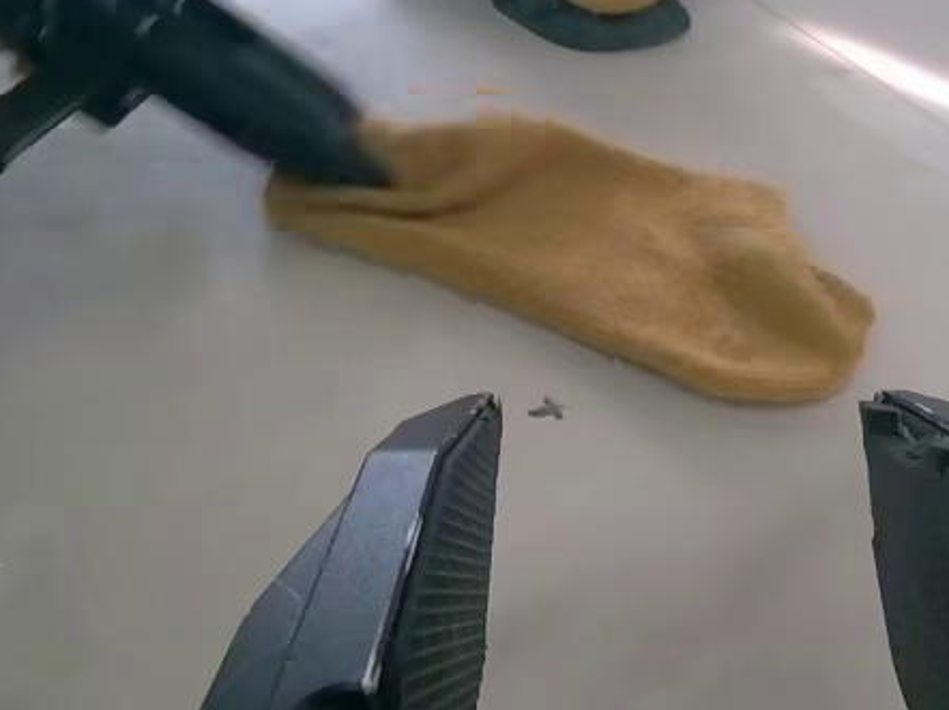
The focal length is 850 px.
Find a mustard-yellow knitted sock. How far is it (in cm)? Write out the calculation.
Position in the image: (673, 269)
Edge pixels: (369, 147), (863, 339)
Apparent span = √((863 - 369)² + (339 - 147)²) = 530 px
True span ≈ 15.0 cm
Depth = focal length × true span / apparent span = 850 × 15.0 / 530 = 24.1 cm
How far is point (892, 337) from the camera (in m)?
0.24
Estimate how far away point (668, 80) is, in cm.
32.5
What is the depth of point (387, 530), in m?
0.07
